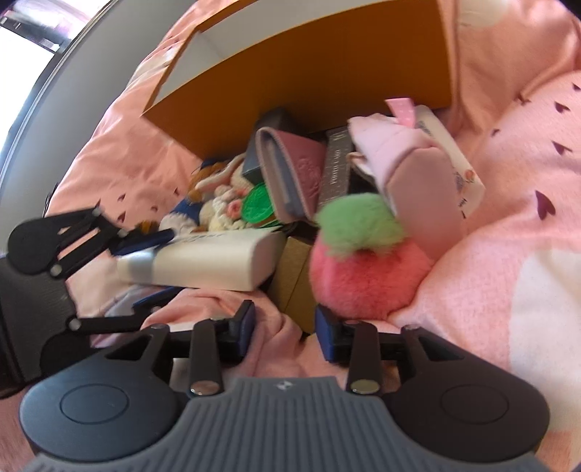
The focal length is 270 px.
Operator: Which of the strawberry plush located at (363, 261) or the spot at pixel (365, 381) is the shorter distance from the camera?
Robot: the spot at pixel (365, 381)
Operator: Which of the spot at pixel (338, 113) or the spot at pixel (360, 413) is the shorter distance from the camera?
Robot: the spot at pixel (360, 413)
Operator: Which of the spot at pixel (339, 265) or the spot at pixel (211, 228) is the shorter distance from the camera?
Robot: the spot at pixel (339, 265)
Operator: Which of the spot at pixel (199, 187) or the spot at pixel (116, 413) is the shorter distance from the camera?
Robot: the spot at pixel (116, 413)
